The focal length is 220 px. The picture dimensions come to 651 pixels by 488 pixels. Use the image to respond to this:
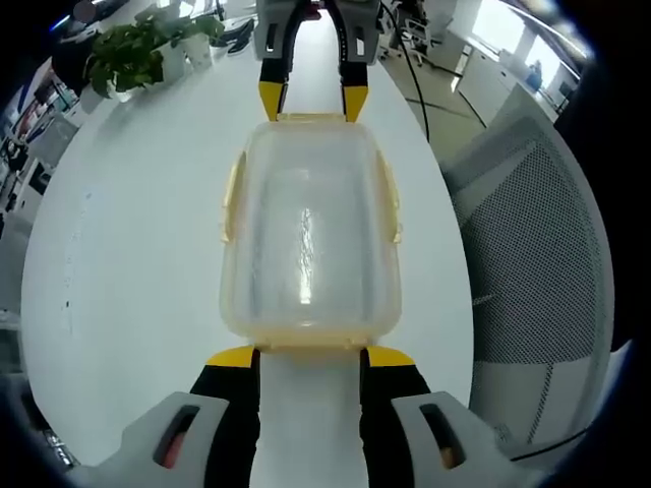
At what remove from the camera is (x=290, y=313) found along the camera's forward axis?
0.164m

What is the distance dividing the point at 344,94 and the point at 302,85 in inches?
8.92

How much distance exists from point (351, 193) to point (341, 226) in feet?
0.131

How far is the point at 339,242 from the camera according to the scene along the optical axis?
189 millimetres

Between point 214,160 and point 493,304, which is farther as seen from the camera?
point 214,160

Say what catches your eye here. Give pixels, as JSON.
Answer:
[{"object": "white table", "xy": [122, 264]}, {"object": "clear plastic container", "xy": [308, 239]}, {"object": "grey mesh chair", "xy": [539, 264]}, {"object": "potted plant", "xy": [127, 56]}]

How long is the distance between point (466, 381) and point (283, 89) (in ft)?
1.094

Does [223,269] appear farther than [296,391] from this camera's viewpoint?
Yes

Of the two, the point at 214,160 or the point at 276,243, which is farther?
the point at 214,160

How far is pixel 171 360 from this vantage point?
158mm

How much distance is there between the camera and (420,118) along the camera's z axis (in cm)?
138.6

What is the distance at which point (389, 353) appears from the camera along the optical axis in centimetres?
9.2

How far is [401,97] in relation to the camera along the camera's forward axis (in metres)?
0.305

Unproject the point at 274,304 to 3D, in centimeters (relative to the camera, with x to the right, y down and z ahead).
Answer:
(-3.7, 4.7, 16.7)

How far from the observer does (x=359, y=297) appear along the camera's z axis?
0.170m

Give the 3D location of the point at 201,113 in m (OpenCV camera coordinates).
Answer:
(-0.203, -0.229, 0.278)

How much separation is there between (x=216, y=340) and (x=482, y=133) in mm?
375

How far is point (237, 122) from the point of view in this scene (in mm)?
264
